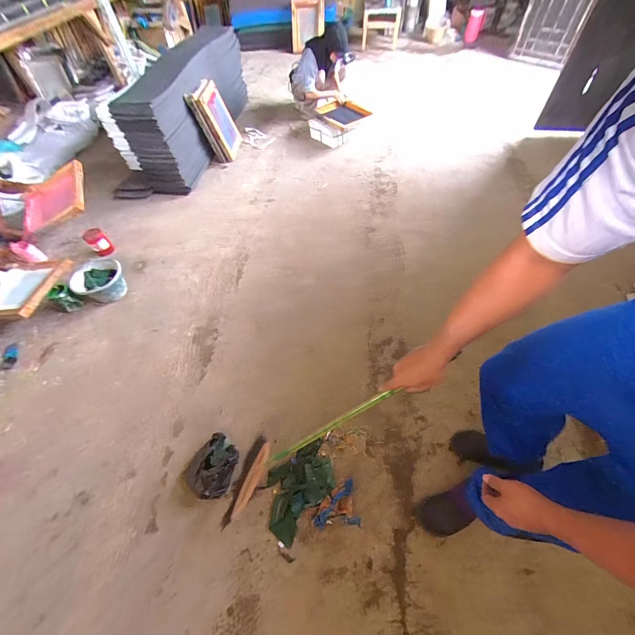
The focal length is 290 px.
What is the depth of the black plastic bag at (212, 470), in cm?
110.7
